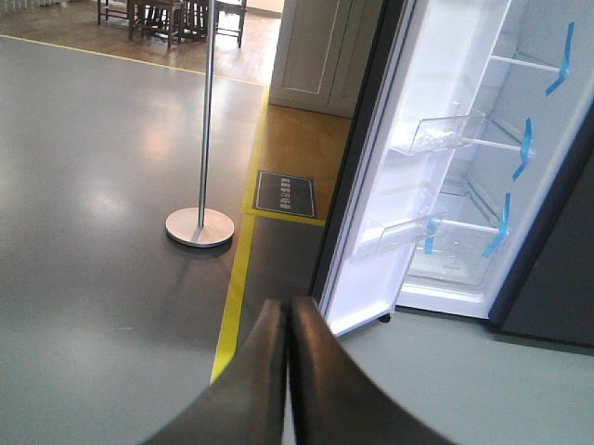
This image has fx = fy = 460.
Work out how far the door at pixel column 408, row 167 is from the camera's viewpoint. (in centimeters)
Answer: 117.7 cm
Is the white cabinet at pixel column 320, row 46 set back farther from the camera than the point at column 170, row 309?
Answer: yes
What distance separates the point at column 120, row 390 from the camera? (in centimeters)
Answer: 116.6 cm
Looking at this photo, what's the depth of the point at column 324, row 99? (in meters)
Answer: 3.828 m
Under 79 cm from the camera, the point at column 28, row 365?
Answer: no
